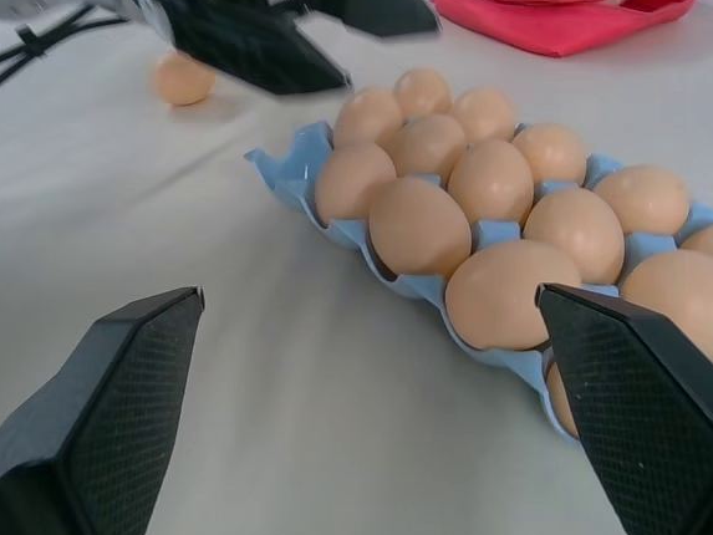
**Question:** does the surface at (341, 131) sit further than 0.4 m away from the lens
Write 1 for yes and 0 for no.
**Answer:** 0

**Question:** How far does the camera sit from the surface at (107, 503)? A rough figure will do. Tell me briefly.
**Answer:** The depth is 0.06 m.

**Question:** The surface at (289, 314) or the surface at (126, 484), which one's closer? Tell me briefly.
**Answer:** That would be the surface at (126, 484).

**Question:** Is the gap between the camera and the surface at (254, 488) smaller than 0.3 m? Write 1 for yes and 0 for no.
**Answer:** 1

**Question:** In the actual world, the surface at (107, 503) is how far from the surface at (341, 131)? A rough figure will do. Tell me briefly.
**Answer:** approx 0.23 m

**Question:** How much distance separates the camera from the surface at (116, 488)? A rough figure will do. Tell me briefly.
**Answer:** It's about 0.06 m away.

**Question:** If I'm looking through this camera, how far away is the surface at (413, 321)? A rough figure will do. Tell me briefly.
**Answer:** It's 0.21 m away.

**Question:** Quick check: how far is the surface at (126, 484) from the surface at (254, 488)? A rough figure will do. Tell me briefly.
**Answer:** approx 0.10 m

